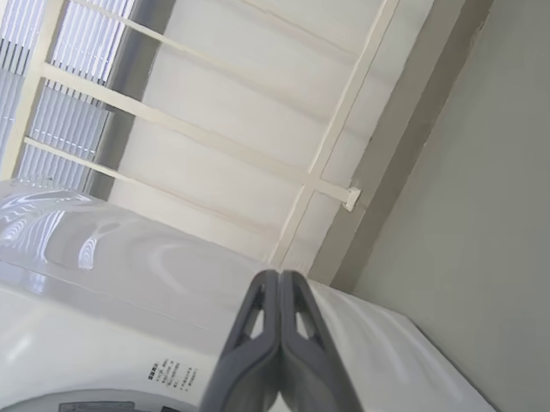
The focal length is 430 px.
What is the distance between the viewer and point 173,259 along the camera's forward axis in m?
0.573

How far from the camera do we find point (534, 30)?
33.13 inches

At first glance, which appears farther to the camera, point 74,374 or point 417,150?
point 417,150

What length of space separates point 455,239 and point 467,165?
0.532 feet

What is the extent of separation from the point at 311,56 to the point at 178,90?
0.369 meters

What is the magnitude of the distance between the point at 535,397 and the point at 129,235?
0.572m

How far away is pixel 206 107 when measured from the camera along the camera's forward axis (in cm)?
118.8

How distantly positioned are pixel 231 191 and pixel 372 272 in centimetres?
44.3

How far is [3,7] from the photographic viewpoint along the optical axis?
43.34 inches

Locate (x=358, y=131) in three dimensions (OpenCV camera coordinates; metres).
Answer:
(0.244, -0.219, 1.286)

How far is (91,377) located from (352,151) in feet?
3.372

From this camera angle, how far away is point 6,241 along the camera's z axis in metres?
0.444

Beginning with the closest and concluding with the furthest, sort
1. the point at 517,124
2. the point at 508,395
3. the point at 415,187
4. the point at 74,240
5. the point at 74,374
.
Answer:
the point at 74,374 < the point at 74,240 < the point at 508,395 < the point at 517,124 < the point at 415,187

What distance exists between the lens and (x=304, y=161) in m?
1.228

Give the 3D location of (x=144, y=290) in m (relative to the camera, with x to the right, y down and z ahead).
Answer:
(-0.142, 0.092, 0.468)

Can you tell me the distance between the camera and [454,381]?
59.3 centimetres

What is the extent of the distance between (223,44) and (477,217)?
2.486ft

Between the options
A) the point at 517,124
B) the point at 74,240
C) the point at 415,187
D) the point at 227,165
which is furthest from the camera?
the point at 227,165

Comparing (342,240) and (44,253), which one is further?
(342,240)

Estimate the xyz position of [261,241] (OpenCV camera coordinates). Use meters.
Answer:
(-0.040, 0.105, 1.271)

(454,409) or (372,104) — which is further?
(372,104)

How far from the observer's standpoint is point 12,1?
1107 mm

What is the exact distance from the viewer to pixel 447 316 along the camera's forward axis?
782 millimetres
